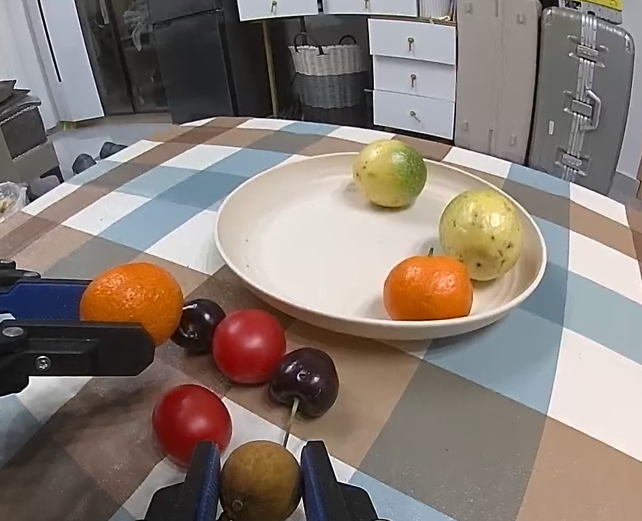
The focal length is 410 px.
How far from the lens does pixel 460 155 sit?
404 mm

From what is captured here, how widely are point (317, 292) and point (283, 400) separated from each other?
78 mm

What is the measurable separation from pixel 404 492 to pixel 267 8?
1854mm

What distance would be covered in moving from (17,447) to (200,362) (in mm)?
101

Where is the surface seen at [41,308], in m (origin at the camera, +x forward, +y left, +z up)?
(0.143, 0.117, -0.015)

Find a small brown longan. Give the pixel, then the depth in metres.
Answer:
[261, 484], 0.097 metres

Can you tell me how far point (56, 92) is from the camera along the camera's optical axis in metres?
2.654

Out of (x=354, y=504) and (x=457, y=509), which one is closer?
(x=354, y=504)

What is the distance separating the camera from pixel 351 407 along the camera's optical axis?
16.1 cm

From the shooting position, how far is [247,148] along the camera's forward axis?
428mm

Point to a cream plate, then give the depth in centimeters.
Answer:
(293, 240), 26.1 centimeters

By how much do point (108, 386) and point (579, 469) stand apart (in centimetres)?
21.8

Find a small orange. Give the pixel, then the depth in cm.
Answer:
(428, 288), 16.8 cm

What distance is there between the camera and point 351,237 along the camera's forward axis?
0.263 meters

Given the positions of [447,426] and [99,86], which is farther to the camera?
[99,86]

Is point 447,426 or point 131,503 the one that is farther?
point 447,426

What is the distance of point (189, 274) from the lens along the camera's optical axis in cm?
24.2

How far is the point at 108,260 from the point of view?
26.2cm

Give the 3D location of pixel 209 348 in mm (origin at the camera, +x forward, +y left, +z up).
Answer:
(177, 50, -39)

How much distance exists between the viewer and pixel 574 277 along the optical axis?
237 millimetres
